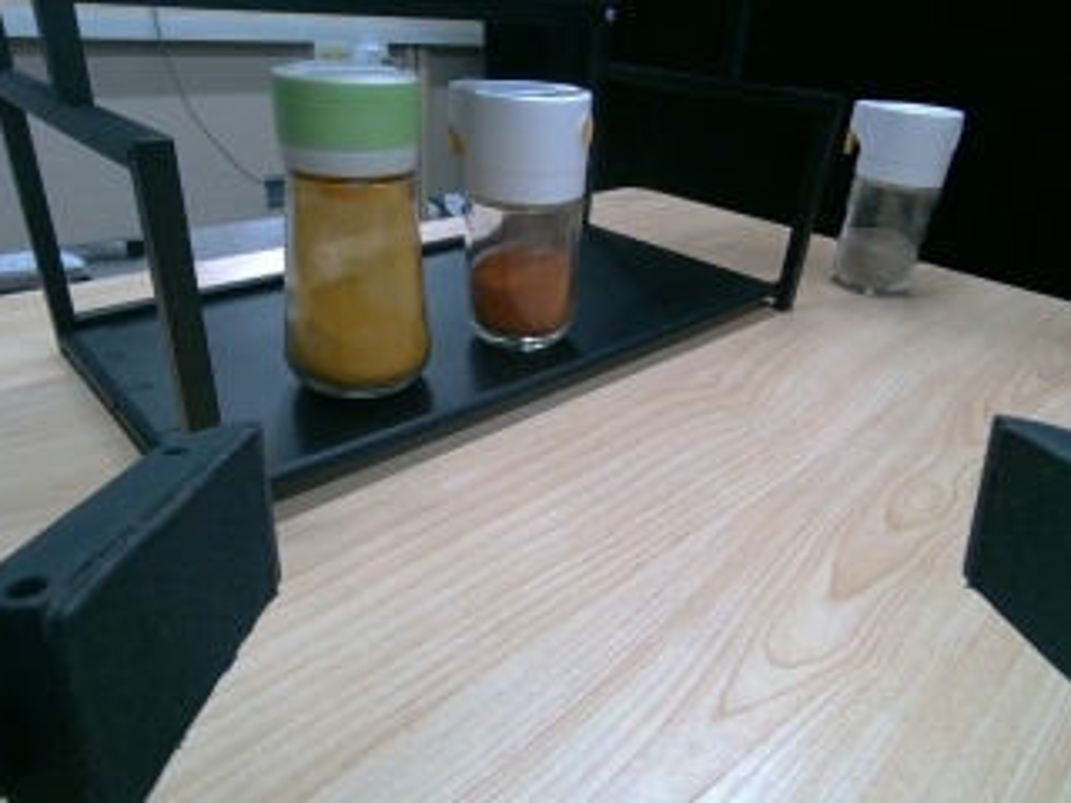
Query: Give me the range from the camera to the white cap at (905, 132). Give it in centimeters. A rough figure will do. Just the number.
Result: 51
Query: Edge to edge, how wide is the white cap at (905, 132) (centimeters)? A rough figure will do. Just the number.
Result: 7
